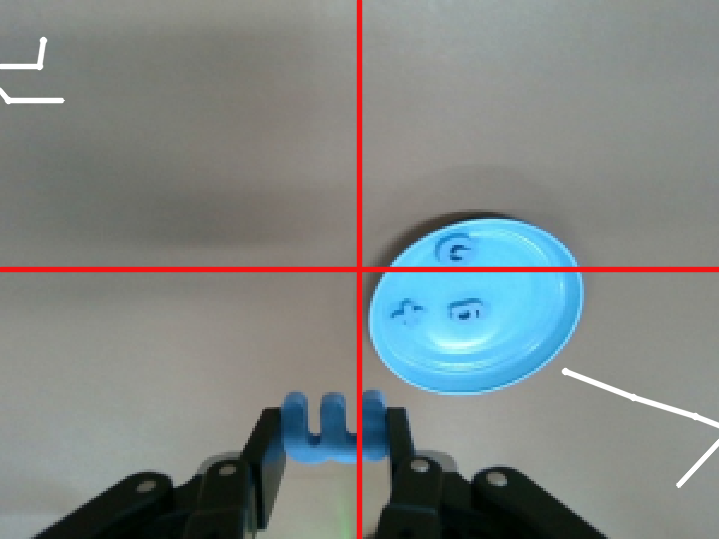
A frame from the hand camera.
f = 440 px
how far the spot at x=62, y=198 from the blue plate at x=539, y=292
17.0 inches.
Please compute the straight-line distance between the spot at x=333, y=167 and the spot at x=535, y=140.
6.5 inches.
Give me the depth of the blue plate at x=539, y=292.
16.3 inches.
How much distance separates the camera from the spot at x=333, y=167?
14.0 inches.
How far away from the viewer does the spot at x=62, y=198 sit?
14.2 inches.
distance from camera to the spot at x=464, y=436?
20.5 inches.
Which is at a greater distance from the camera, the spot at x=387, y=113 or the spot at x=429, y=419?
The spot at x=429, y=419.
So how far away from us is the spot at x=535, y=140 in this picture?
13.7 inches.
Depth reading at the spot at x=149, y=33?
12.0 inches.
